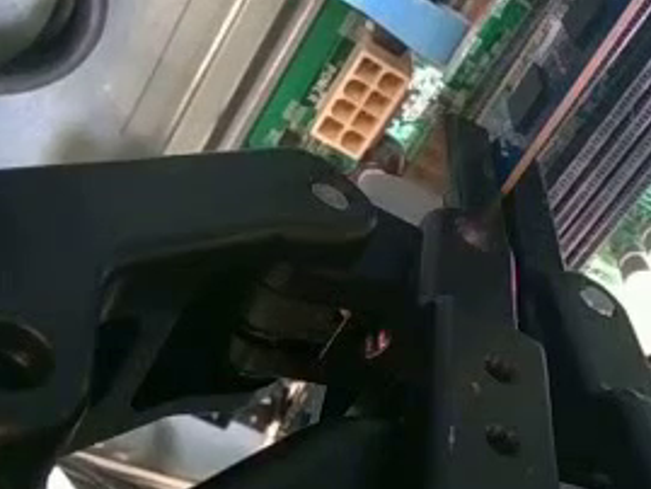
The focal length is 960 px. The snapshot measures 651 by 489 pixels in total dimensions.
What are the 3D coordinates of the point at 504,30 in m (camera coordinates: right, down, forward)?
(0.031, -0.037, 0.161)

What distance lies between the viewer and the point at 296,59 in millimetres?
172

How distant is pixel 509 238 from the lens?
0.133 m

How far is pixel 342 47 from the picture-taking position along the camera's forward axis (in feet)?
0.553

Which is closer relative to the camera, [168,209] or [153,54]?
[168,209]

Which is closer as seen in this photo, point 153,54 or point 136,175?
point 136,175

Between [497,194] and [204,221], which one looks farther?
[497,194]

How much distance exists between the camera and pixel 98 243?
0.088 meters

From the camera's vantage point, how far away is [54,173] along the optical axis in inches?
3.71

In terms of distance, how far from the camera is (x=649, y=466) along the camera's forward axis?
0.282 feet

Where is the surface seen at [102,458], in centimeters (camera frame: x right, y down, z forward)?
(-5.2, 5.0, 23.4)

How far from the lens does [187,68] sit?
0.620 feet

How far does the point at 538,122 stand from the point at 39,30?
0.096 meters

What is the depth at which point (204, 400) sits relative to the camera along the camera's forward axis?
0.115 meters

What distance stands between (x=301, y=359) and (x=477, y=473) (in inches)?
1.62

